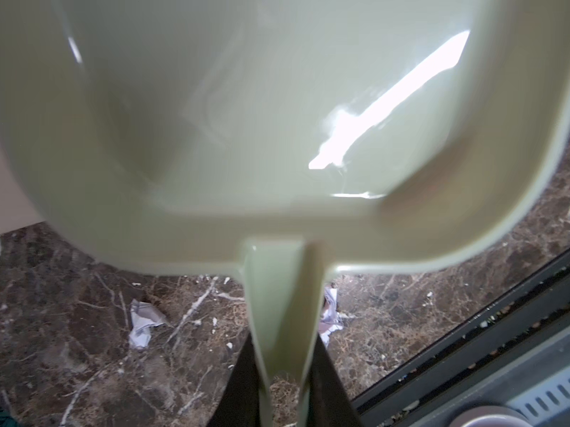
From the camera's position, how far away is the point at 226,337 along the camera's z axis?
0.272 m

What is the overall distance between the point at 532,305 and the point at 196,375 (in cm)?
35.5

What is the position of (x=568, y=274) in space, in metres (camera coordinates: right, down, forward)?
(0.256, 0.051, 0.220)

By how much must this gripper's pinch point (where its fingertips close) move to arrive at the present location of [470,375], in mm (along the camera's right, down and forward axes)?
(191, 106, 155)

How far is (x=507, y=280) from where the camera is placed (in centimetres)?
22.7

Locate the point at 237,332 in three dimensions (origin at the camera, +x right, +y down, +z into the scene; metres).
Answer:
(-0.052, 0.123, 0.269)

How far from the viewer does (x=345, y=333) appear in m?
0.256

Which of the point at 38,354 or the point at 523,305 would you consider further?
the point at 38,354

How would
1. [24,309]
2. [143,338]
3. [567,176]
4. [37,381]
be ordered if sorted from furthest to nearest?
[37,381] → [24,309] → [143,338] → [567,176]

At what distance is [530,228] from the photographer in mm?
216

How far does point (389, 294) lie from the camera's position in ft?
0.795

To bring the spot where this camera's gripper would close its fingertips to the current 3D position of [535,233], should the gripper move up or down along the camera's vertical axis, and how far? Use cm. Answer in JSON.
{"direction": "up", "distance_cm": 3.1}

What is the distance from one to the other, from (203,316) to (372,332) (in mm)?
183

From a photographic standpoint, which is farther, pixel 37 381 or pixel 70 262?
pixel 37 381

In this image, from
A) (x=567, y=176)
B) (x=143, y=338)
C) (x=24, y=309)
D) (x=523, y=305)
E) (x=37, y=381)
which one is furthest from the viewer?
(x=37, y=381)

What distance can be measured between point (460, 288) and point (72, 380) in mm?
467

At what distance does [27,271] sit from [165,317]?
0.578 feet

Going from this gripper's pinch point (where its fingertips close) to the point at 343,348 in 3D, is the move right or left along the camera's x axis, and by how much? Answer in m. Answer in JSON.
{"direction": "right", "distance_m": 0.064}

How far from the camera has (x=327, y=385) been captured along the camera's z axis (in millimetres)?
69

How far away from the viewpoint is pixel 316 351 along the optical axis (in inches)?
3.20

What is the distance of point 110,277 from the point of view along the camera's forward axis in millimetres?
274

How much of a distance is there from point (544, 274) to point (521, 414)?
0.459ft

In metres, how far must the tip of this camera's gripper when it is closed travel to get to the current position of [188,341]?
0.232

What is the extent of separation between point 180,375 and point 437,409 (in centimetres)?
28.8

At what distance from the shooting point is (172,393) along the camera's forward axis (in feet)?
0.973

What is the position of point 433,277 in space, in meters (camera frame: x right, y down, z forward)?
(0.143, 0.057, 0.234)

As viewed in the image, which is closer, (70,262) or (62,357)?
(70,262)
